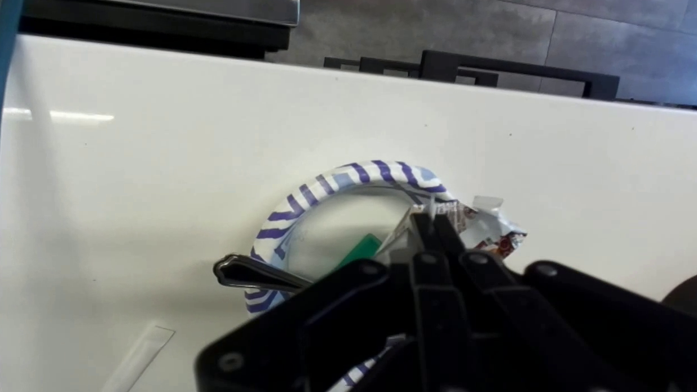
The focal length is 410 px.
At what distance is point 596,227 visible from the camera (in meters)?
0.32

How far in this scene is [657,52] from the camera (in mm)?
1329

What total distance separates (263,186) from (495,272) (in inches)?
6.60

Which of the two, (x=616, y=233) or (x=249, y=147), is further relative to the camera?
(x=616, y=233)

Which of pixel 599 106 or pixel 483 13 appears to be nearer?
pixel 599 106

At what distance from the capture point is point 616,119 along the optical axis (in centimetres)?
29.8

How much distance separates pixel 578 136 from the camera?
0.29 m

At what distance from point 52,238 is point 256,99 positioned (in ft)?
0.46

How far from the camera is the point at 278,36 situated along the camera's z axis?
286 mm

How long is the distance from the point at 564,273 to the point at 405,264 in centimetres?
4.6

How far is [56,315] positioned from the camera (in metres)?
0.25

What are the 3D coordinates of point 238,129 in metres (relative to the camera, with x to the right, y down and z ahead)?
(-0.065, -0.039, 0.243)

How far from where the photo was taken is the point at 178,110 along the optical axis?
0.23m

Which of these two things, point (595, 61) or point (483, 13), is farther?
point (595, 61)

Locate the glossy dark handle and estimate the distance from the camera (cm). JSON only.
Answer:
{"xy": [254, 273], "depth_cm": 21.7}

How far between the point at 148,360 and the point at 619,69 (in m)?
1.53

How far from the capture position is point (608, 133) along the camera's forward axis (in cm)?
30.0

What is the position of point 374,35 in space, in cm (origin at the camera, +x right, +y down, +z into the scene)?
(6.9, -43.2, 111.8)
